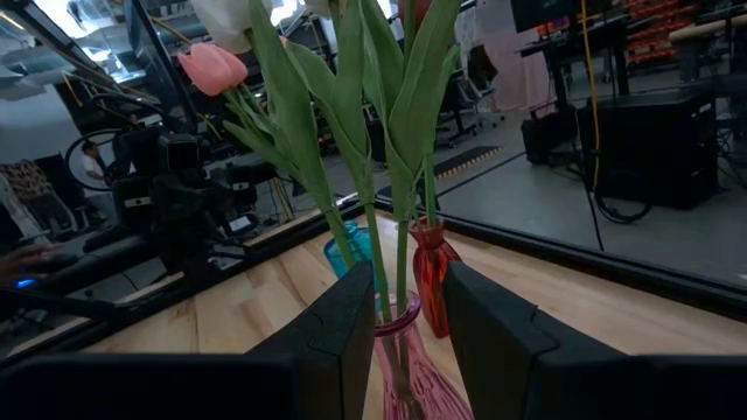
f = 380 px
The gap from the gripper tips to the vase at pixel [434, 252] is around 25 centimetres.
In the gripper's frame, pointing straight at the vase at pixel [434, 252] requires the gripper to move down.
